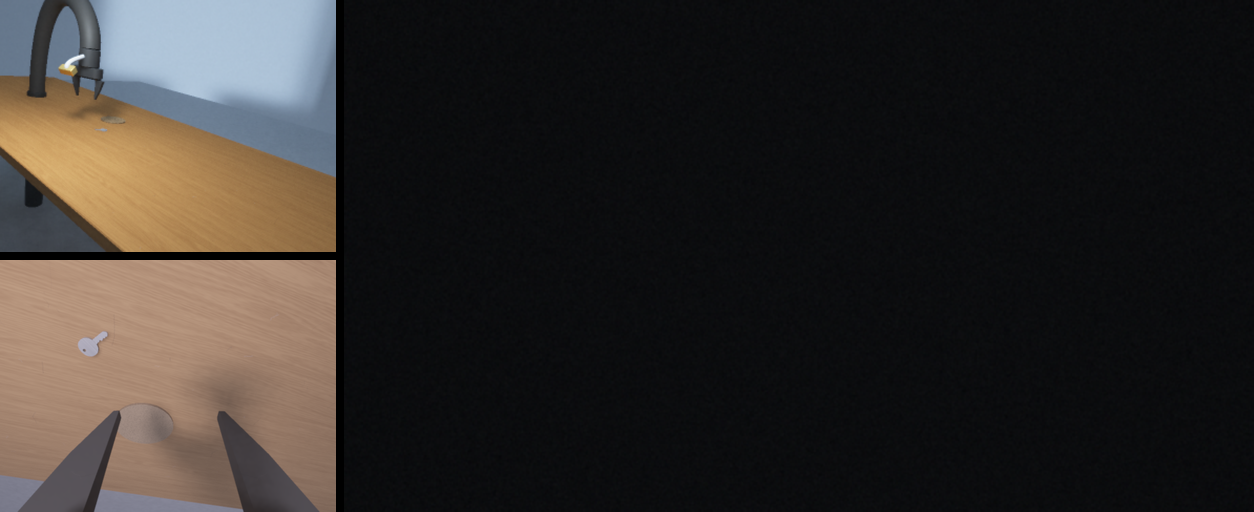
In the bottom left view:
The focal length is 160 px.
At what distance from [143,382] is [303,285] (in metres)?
0.21

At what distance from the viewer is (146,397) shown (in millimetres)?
249

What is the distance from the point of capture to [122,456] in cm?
34.5

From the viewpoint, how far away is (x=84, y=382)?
23.4 cm

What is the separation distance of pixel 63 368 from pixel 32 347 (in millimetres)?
40

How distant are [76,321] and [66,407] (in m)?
0.15

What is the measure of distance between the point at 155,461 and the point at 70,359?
0.869 ft

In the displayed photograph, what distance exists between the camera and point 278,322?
18.2 centimetres

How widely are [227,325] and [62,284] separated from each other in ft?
0.58

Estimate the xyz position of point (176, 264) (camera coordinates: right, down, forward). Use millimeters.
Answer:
(8, -114, 152)

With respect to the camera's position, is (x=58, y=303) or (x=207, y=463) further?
(x=207, y=463)

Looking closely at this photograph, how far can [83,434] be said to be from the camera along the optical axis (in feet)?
1.00

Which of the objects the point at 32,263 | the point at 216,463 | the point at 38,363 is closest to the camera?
the point at 32,263

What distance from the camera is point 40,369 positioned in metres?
0.22

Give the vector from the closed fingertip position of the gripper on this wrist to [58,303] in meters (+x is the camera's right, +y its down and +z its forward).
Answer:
(-0.117, -0.110, 0.046)

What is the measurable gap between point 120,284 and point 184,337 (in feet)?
0.28

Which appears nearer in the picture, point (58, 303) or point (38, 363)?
point (58, 303)

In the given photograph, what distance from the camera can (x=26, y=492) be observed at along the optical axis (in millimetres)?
1921

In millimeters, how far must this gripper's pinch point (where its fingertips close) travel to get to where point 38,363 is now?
201

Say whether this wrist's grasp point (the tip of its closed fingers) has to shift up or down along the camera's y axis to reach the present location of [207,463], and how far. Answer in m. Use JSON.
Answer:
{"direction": "down", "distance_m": 0.149}

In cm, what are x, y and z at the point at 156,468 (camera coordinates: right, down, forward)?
(-2.6, 18.8, 37.3)

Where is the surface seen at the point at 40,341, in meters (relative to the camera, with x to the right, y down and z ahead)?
(-0.155, -0.055, 0.198)

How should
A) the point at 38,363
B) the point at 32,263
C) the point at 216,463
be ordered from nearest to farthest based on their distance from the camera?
the point at 32,263
the point at 38,363
the point at 216,463

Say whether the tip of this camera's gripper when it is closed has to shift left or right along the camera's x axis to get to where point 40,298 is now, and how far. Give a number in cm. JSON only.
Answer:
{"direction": "left", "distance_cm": 13.4}

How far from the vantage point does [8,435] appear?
308 mm

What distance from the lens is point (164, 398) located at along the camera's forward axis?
25.0 centimetres
